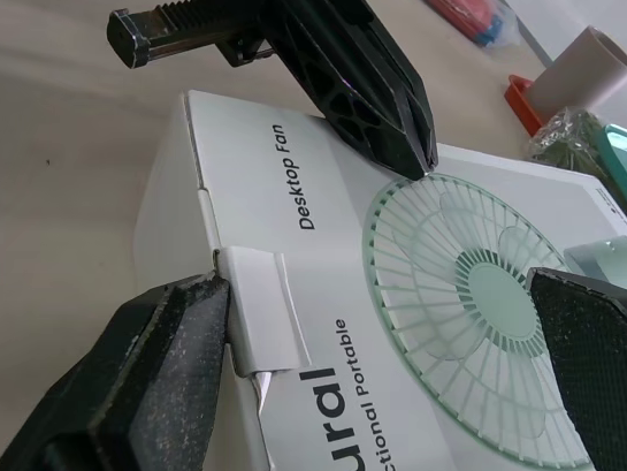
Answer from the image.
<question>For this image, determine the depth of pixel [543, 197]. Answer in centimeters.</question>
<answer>20.9 centimeters</answer>
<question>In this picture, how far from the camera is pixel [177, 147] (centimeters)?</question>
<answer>13.3 centimeters</answer>
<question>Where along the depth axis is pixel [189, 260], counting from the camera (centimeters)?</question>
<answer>12.1 centimeters</answer>
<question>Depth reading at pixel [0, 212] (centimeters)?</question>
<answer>18.2 centimeters</answer>
